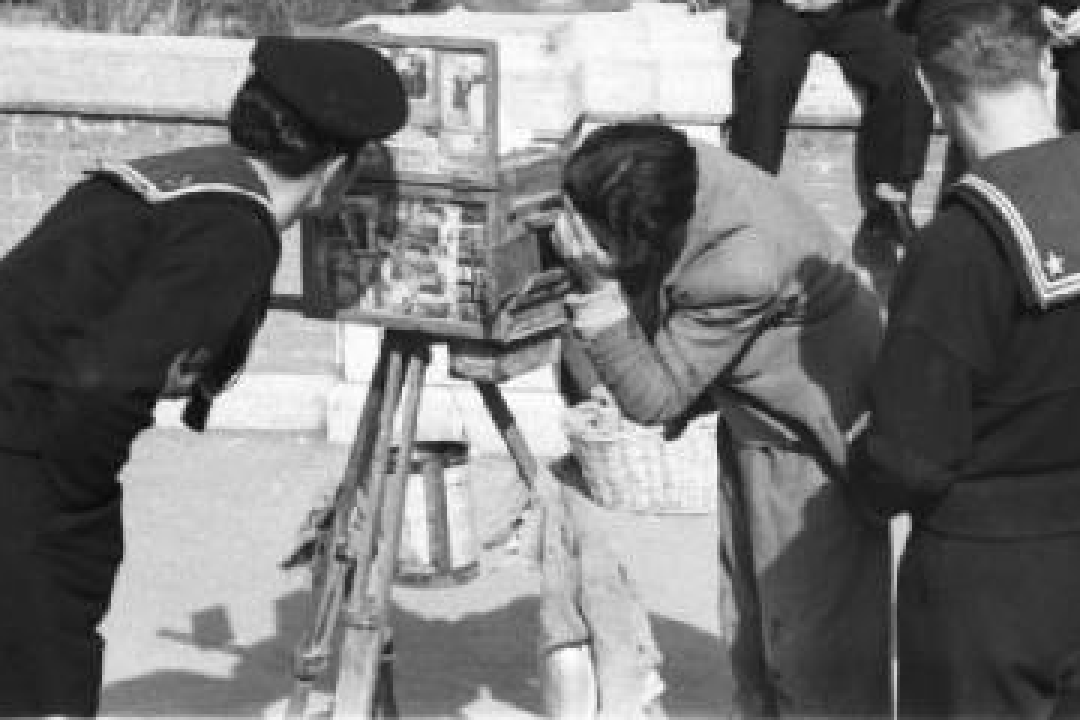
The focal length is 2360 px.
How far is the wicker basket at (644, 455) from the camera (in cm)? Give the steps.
Edge pixels: (563, 430), (714, 490)
Actual size ≈ 40.2 cm
Size in the image = sqrt((714 - 563)^2 + (490 - 430)^2) = 162 px
Distance from the camera = focal length * actual size / size in the image = 2360 * 40.2 / 162 = 585.6 cm
